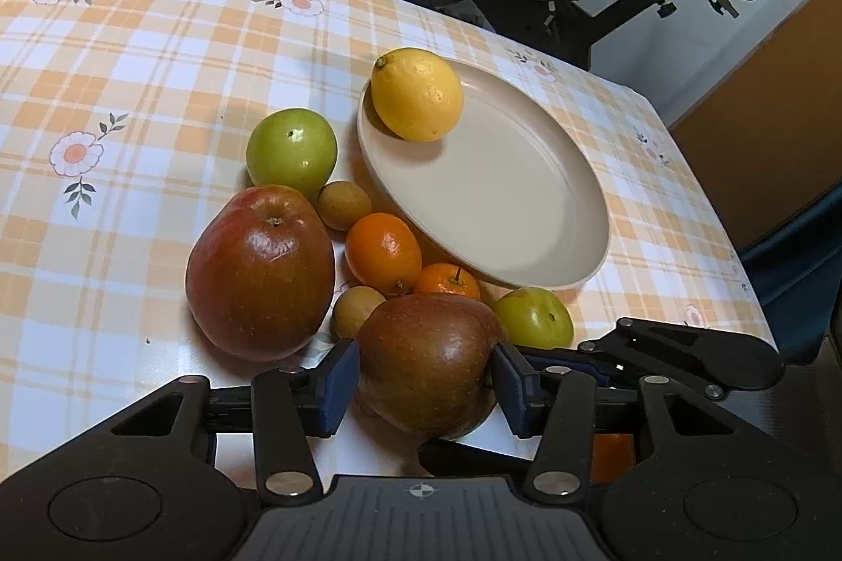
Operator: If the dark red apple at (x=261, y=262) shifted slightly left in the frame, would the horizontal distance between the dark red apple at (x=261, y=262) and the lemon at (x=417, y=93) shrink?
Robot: No
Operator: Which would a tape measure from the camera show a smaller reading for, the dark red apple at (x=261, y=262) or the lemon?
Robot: The dark red apple
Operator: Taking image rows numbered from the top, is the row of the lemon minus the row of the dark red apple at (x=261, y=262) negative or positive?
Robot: Negative
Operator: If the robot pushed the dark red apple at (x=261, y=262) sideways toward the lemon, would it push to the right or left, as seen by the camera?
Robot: Right
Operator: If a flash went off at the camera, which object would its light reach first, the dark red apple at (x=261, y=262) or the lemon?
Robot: The dark red apple
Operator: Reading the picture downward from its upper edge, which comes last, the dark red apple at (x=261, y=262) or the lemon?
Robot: The dark red apple
